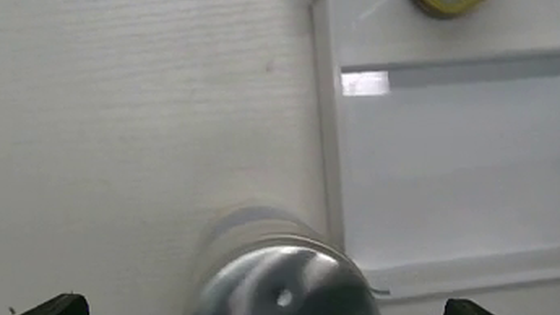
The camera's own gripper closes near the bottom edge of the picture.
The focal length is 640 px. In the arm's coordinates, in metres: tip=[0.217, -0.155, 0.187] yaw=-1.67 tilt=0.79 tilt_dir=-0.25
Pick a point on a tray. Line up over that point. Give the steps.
Tray: at (497, 140)
Spot straight below the gripper: (252, 291)
Offset right in the image ≈ 0.138 m
Offset up in the image ≈ 0.048 m
Image right, in the arm's axes = (cos(yaw), sin(yaw)) = (cos(-1.67), sin(-1.67)) = (-0.099, -0.995)
Image up, in the arm's axes = (-sin(yaw), cos(yaw)) = (0.995, -0.099)
Move = offset right × image right + offset up × image up = 0.138 × (-0.099, -0.995) + 0.048 × (0.995, -0.099) = (0.034, -0.142) m
New position = tip + move = (0.217, -0.155) + (0.034, -0.142) = (0.251, -0.297) m
Distance to move = √(0.034² + (-0.142)²) = 0.146 m
Lined up before the move (within 0.02 m)? 0.146 ≥ 0.02, so no
